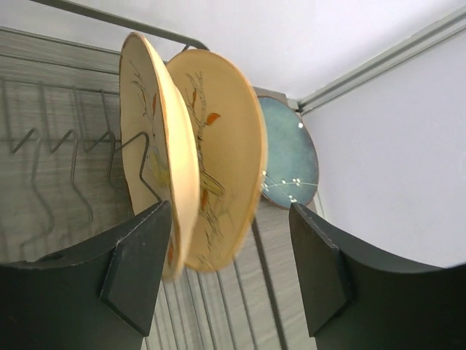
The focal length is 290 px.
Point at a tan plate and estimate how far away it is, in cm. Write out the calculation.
Pixel: (222, 103)
Edge pixels: (212, 52), (232, 259)
Size in the image = √((232 - 212)² + (259 - 52)²) = 208 px
Real size ≈ 16.8 cm
Depth = focal length · real size / size in the image = 290 · 16.8 / 208 = 23.4 cm
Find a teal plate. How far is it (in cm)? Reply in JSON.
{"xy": [292, 175], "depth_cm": 53.2}
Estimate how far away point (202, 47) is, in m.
0.318
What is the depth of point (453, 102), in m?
0.480
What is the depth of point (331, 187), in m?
0.656
